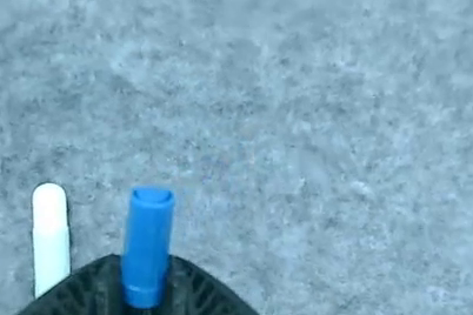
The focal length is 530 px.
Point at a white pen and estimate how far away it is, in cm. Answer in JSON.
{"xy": [51, 230], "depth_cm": 18.0}
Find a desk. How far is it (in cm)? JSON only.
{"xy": [348, 66], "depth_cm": 16.7}
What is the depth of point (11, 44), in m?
0.180
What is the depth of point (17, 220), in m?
0.190
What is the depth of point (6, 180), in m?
0.188
